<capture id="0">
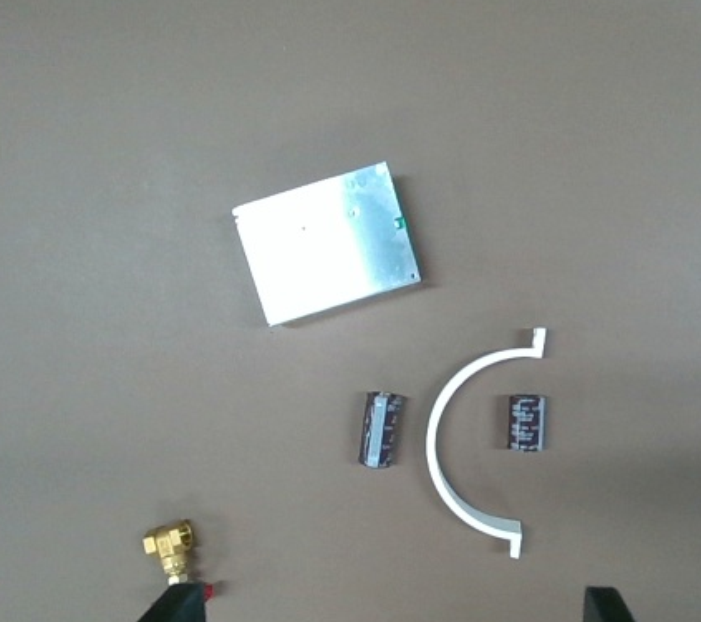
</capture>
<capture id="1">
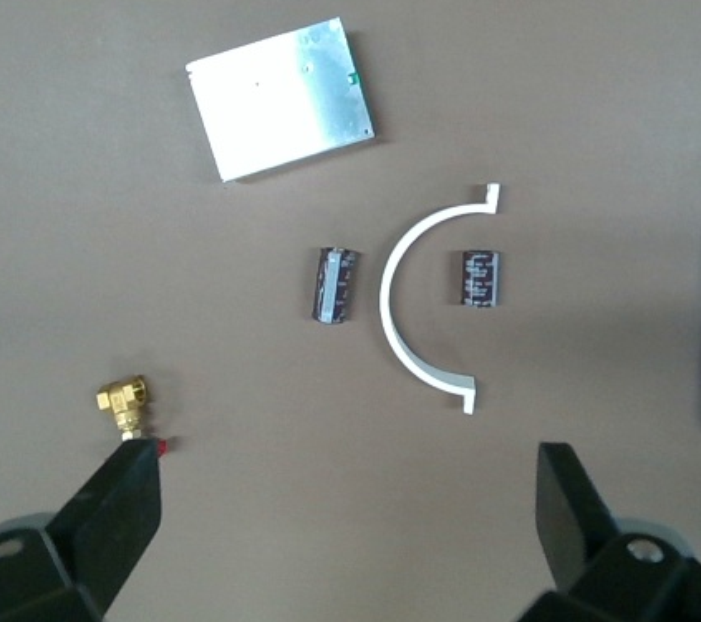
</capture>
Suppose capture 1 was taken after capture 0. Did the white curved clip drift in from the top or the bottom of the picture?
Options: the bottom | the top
the bottom
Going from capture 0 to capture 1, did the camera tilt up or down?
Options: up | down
down
